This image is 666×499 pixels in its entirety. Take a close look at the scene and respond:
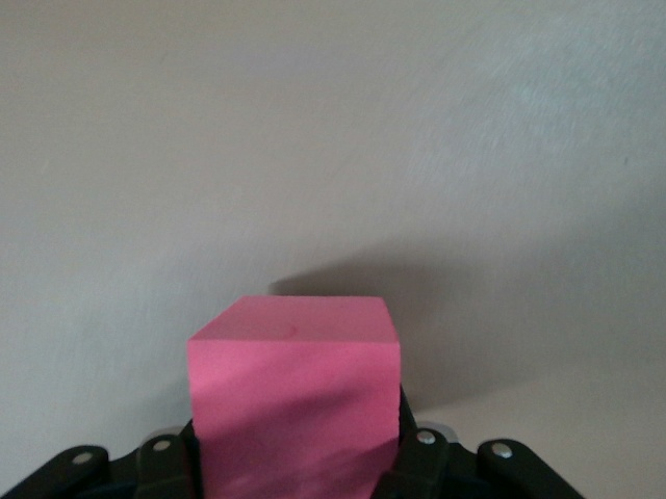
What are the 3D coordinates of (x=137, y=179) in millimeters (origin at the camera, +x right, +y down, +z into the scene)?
(-93, -34, 188)

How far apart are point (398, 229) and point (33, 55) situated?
0.190 m

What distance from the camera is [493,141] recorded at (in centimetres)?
16.5

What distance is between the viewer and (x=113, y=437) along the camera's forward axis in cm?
20.4

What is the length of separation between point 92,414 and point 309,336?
15.9cm

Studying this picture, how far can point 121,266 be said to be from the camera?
0.194 meters

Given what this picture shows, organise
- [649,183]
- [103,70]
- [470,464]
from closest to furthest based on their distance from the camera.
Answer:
[470,464], [649,183], [103,70]

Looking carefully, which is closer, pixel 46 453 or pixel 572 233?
pixel 572 233

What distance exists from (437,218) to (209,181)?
4.05 inches

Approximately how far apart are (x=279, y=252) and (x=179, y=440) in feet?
0.291

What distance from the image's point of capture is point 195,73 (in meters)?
0.179

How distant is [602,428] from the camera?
170 mm

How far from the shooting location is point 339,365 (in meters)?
0.110

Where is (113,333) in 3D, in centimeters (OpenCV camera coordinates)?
(-11.0, 4.1, 19.8)

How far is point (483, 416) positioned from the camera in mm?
177

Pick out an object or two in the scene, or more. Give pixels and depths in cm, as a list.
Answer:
- red block [297, 391]: 11.1 cm

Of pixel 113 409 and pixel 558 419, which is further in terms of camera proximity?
pixel 113 409

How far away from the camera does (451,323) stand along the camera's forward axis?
0.174 m
